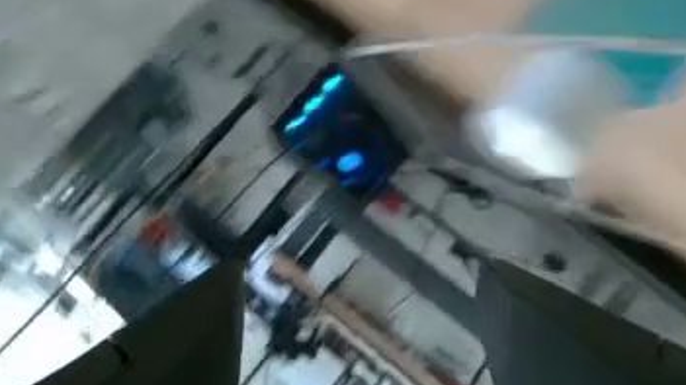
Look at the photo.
camera to the surface at (104, 143) distance pls
No need to be exact.
11 ft

distance from camera to the surface at (28, 321)? No need to be exact.
11 ft

When you look at this picture and think about how far things are from the camera, which would you say is nearer, the surface at (28, 151) or the surface at (503, 284)?
the surface at (503, 284)

Give me the range from the camera to the surface at (157, 182). No need to be exact.
10 ft

Estimate the distance from the camera to the surface at (221, 145). No need to be exact.
10 ft

Kindly provide the distance between the surface at (221, 145) and the surface at (104, 143). No need to be exact.
3 ft

What's the spatial distance between the surface at (157, 182) and the surface at (28, 151)? No need to be exact.
10 ft

